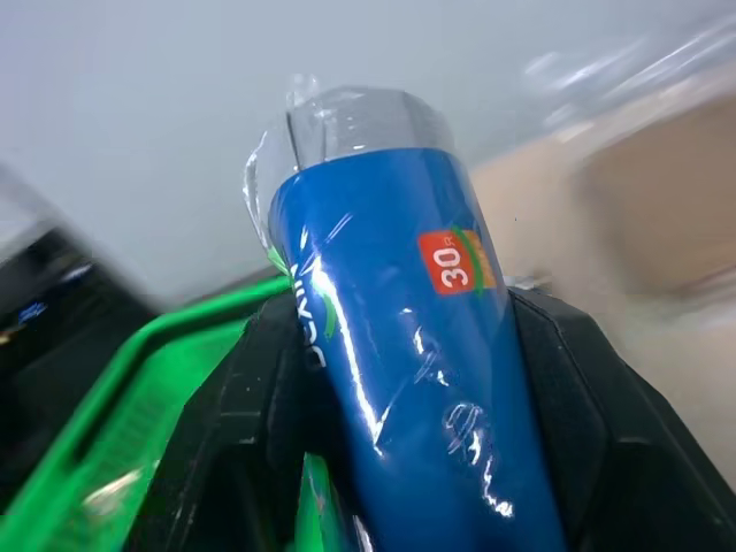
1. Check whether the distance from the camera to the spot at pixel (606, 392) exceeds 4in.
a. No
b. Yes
a. No
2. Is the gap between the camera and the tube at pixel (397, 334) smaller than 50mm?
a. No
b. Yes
a. No
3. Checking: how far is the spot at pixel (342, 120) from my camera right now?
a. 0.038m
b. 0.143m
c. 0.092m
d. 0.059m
c. 0.092m
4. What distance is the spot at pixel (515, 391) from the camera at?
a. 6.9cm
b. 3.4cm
a. 6.9cm
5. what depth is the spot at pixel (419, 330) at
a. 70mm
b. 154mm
a. 70mm
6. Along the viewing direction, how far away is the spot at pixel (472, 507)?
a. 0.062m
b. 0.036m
a. 0.062m
